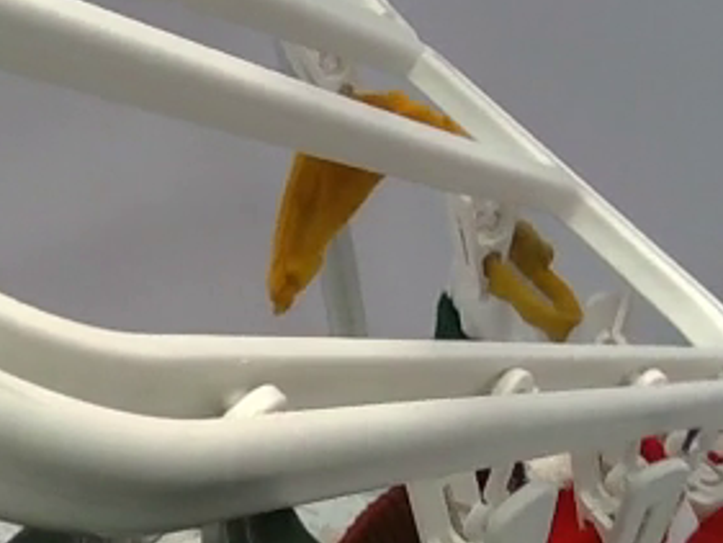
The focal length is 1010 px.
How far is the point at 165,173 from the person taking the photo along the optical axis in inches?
25.09

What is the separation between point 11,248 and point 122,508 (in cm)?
59.4

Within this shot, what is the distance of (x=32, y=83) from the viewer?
58.7cm

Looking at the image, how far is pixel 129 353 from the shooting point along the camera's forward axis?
10.0cm

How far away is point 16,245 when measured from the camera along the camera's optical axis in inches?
25.43

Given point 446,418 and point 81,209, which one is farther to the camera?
point 81,209

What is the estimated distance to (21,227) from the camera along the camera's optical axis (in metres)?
0.64

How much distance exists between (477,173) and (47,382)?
0.18 metres

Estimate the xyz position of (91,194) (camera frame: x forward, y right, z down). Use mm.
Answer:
(635, -173, -50)

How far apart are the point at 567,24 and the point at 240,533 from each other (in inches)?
22.50

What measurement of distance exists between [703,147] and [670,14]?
101mm

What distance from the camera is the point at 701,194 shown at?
0.72 m

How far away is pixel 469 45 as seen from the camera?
629mm

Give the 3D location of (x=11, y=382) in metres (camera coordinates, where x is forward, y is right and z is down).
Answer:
(0.086, -0.031, 0.010)

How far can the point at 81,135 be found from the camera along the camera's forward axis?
2.005 ft

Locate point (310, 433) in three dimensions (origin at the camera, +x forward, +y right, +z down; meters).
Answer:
(0.113, -0.006, 0.018)

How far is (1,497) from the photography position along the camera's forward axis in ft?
0.28

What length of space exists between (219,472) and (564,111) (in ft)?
1.96
